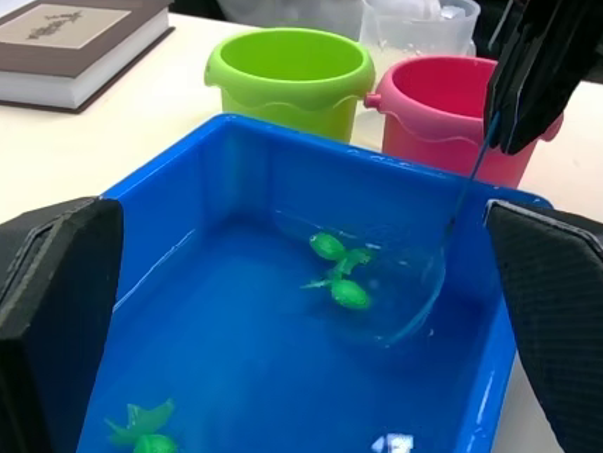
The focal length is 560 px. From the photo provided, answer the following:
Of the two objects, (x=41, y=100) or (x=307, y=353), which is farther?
(x=41, y=100)

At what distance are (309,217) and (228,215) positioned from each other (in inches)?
2.15

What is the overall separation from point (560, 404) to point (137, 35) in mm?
633

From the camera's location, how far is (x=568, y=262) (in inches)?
2.98

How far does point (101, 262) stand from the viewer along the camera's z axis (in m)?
0.081

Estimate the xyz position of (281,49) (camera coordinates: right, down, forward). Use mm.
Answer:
(-16, -135, 428)

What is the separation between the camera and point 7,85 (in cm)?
51.4

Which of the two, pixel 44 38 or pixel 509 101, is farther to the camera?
pixel 44 38

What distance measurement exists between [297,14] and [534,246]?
962mm

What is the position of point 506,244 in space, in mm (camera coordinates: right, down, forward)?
(35, 3, 95)

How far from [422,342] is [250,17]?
0.850 metres

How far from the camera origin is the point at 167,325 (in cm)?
28.1

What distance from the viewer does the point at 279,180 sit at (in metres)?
0.320

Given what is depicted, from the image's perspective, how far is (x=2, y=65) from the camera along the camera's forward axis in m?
0.517

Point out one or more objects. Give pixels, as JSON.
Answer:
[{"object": "clear cup", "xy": [418, 21]}]

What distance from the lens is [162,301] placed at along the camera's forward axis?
29.6 cm

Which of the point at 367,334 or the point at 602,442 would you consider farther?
the point at 367,334

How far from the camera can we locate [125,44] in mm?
596
